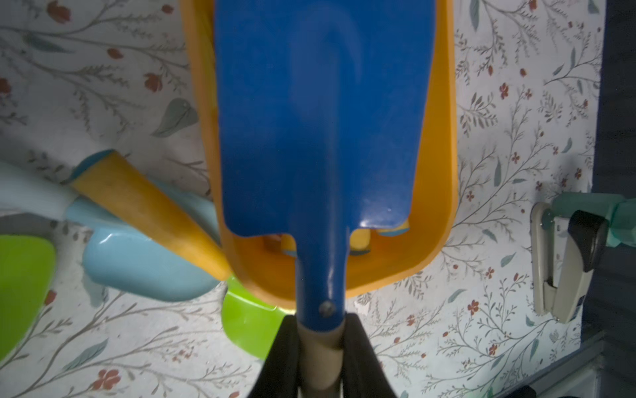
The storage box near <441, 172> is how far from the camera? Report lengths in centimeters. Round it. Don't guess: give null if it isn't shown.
17 cm

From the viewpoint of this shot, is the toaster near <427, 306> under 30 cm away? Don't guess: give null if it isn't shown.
null

